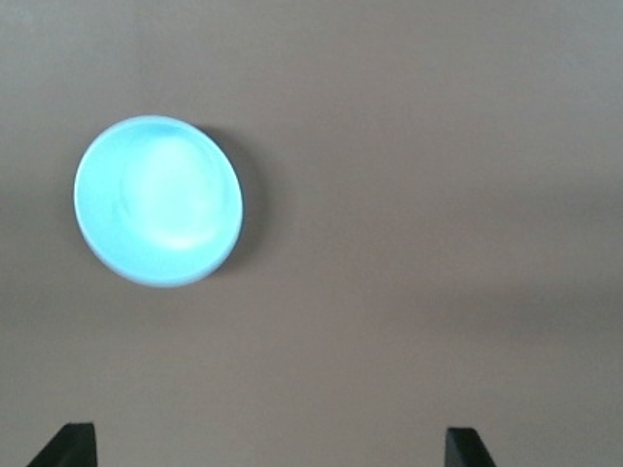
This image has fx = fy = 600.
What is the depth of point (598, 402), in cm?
49.1
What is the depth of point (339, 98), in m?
0.450
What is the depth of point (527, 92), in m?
0.441
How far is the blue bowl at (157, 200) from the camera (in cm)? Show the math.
Physical size: about 12.4 cm
Opposite edges: (73, 201), (243, 201)
Apparent size = 243 - 73 = 170 px
Depth = focal length * physical size / apparent size = 600 * 12.4 / 170 = 43.8 cm
